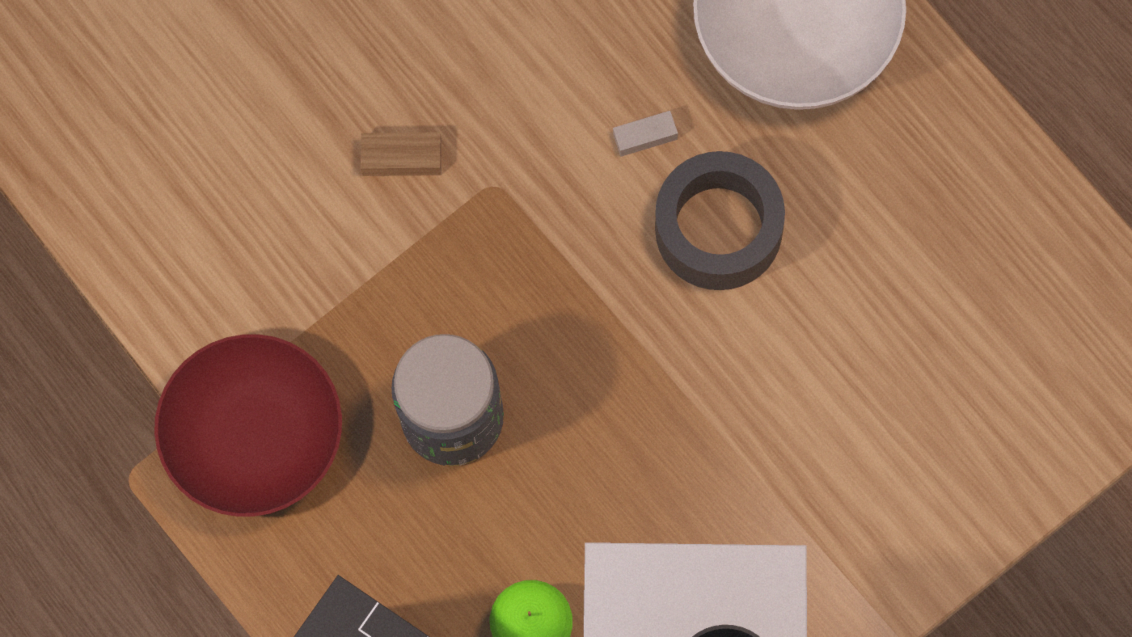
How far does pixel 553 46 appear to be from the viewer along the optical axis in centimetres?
261.9

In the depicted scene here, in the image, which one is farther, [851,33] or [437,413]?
[851,33]

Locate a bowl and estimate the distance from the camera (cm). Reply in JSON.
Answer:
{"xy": [248, 425], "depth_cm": 252.5}

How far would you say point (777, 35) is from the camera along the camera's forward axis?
2.61 metres

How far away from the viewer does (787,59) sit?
8.549 ft

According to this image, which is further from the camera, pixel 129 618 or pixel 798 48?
pixel 129 618

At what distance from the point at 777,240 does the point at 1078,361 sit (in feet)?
0.93

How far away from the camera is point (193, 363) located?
2509 millimetres

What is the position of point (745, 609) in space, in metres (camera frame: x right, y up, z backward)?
(0.139, -0.225, -2.254)

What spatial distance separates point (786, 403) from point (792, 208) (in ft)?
0.58

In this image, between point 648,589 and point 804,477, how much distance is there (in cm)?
29.1

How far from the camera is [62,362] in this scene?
3.50 m

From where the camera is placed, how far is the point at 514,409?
2.53 meters

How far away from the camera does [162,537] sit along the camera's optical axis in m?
3.44

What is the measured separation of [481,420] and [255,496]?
0.22 m

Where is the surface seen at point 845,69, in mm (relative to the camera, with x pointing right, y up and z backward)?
(249, 221, -2593)

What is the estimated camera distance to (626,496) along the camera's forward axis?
2.50 metres

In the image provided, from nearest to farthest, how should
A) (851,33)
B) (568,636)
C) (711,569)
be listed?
(711,569) → (568,636) → (851,33)
